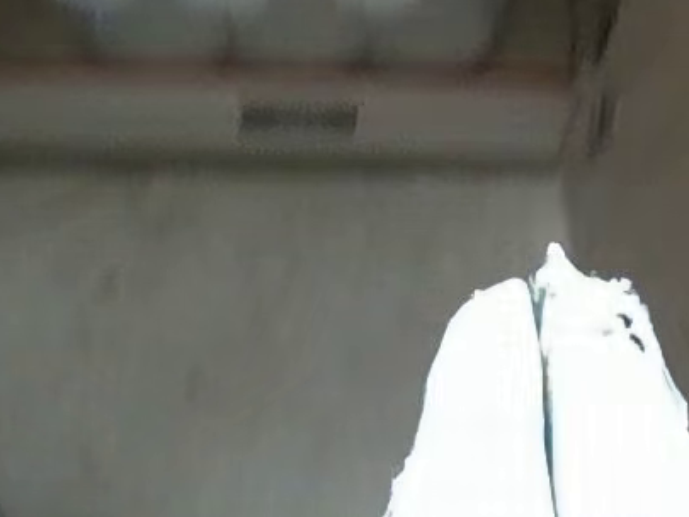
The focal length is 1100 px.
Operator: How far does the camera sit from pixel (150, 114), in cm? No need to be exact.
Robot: 69 cm
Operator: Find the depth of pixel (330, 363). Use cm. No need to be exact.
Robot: 73 cm
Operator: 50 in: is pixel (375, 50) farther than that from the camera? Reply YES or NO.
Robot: NO
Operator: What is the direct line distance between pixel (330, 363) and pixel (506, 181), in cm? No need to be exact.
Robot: 18 cm
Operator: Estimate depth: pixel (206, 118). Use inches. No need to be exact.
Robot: 27 in
